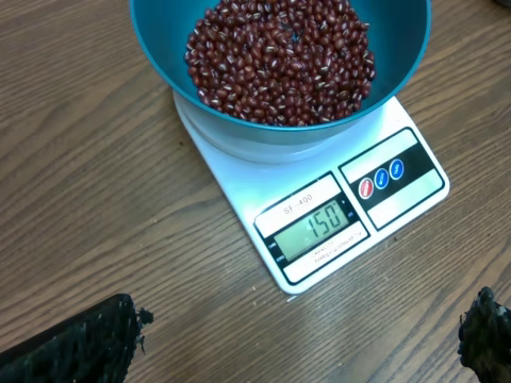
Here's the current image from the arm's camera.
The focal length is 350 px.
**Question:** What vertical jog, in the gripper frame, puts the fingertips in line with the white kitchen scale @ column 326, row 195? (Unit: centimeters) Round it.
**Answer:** Down 4 centimeters.

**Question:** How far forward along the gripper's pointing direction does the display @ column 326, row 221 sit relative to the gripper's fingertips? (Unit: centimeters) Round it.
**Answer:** 14 centimeters.

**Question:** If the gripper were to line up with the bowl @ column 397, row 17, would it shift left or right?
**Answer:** Right.

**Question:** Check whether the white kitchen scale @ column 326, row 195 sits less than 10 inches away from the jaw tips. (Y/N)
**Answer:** Y.

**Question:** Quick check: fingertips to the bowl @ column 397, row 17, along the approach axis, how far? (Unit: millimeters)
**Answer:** 178 millimeters.

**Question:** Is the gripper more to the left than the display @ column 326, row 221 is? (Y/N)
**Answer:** Y.

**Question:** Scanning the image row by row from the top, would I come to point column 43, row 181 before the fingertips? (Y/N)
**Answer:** Y.

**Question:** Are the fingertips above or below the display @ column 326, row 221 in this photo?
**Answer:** In the photo, the fingertips are below the display @ column 326, row 221.

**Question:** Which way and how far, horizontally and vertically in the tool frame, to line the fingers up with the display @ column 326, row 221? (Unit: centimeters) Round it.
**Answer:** Right 1 centimeter; down 6 centimeters.

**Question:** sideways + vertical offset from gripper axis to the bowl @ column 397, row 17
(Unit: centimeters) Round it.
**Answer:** Shift 6 centimeters to the right and 8 centimeters up.

